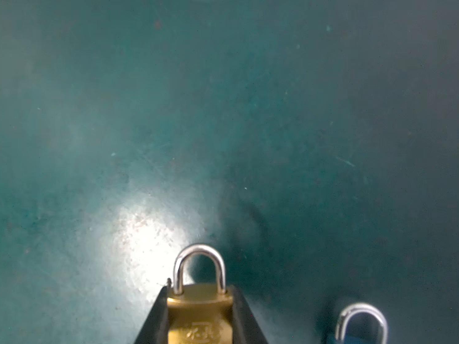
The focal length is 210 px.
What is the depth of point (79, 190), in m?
0.126
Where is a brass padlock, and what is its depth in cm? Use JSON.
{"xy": [199, 304], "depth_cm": 7.9}
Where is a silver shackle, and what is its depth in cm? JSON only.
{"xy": [178, 271], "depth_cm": 8.8}
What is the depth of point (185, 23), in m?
0.113
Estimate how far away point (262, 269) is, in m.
0.106
